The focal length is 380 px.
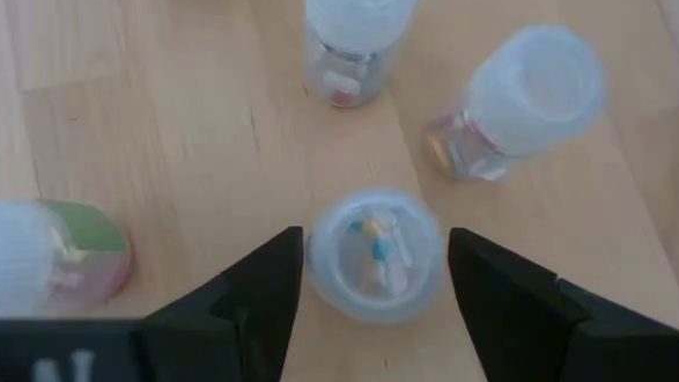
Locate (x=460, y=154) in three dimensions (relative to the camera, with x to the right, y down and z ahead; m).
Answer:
(0.043, -0.013, 0.131)

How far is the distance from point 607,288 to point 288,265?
0.448ft

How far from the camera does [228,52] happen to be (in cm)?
15.3

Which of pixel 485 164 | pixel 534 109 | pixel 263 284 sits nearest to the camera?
pixel 263 284

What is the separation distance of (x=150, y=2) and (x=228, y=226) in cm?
9.9

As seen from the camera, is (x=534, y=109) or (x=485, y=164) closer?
(x=534, y=109)

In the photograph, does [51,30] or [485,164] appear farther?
[51,30]

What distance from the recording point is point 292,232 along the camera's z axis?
0.103 m

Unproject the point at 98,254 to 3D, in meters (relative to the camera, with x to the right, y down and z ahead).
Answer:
(-0.074, 0.019, 0.115)

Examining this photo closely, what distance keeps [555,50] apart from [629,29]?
113mm

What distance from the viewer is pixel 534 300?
2.68 inches

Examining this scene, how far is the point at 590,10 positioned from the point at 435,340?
16.4cm

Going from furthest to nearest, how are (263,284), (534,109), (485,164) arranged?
(485,164) → (534,109) → (263,284)

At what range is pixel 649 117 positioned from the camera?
0.537ft

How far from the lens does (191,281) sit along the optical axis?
0.137 m

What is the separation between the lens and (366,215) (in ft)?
0.327

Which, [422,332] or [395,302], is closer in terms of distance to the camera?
[395,302]

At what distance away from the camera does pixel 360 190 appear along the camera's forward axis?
0.148m

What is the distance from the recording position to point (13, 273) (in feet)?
0.281

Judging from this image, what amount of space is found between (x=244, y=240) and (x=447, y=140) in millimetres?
83

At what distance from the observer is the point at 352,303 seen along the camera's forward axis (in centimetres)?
10.1

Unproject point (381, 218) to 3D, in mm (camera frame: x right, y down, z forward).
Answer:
(11, 7, 100)

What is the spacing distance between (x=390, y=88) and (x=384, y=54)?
38 millimetres
